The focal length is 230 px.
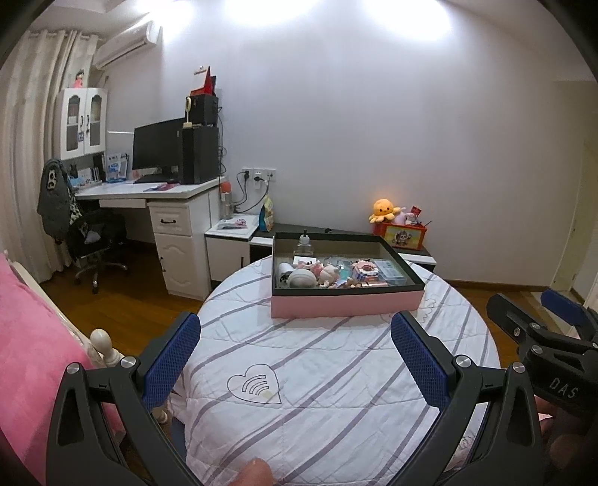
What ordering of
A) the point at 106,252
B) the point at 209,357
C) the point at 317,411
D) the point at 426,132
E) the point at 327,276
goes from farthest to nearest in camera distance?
the point at 106,252 > the point at 426,132 > the point at 327,276 > the point at 209,357 > the point at 317,411

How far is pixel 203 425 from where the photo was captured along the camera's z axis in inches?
7.41

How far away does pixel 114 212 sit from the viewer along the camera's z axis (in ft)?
5.467

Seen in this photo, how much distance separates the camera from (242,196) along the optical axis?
1648 mm

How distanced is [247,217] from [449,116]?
167.5 cm

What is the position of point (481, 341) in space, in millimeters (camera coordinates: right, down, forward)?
(349, 178, 293)

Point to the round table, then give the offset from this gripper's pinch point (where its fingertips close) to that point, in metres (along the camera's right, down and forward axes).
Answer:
(336, 374), offset (0.057, 0.136, 0.140)

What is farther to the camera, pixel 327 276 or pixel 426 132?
pixel 426 132

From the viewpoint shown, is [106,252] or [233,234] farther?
[106,252]

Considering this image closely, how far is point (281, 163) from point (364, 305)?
1347 mm

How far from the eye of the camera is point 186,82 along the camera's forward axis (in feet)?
4.338

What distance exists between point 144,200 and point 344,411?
1430mm

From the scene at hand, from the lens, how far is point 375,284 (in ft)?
1.300

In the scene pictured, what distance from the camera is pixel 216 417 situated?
20.1 cm

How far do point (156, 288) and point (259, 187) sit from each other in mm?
1082

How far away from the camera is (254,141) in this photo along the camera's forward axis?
1480 millimetres

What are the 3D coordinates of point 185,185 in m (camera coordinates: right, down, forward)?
(-0.667, -0.371, 1.276)

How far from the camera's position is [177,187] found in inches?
48.12
